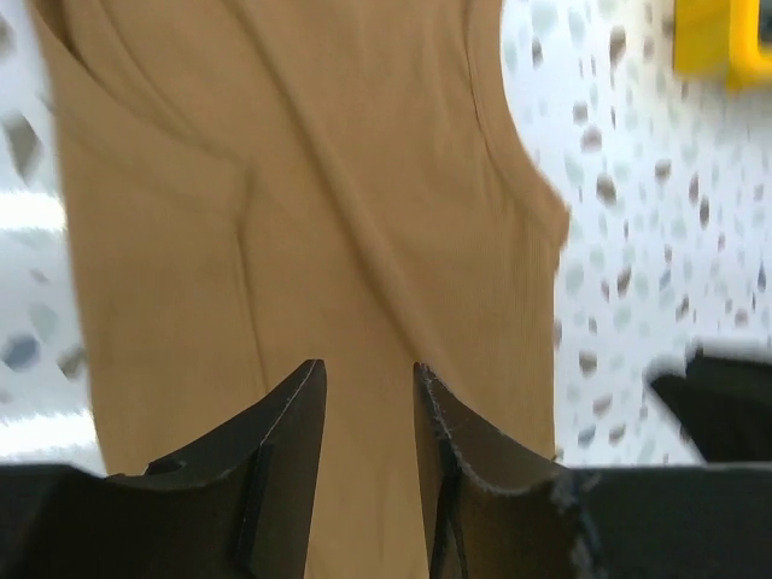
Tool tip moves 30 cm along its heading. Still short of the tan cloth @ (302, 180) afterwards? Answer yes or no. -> no
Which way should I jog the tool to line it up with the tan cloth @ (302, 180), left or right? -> left
